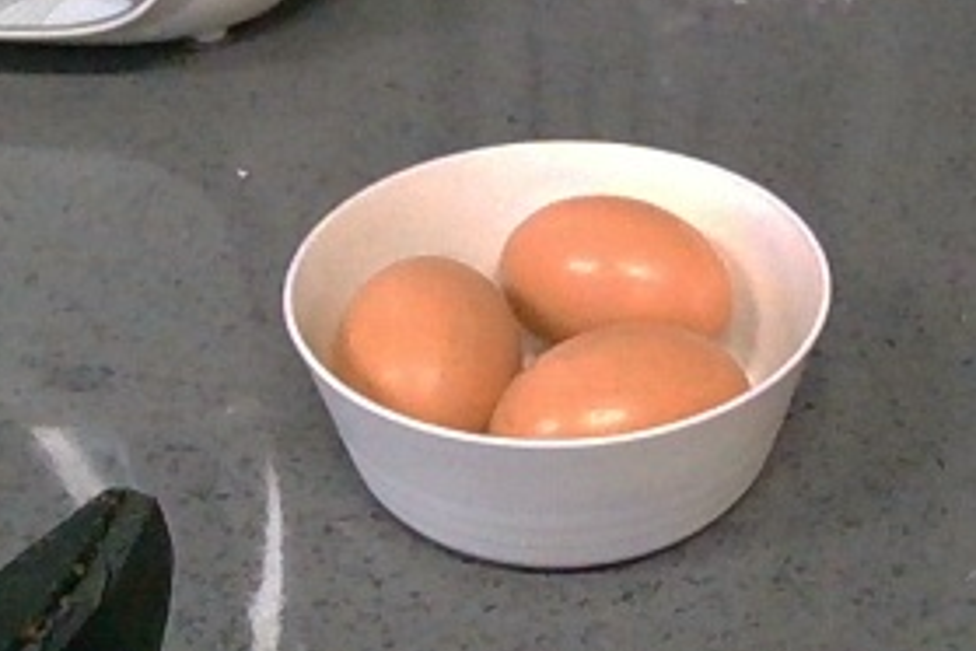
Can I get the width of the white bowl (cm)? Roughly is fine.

11 centimetres

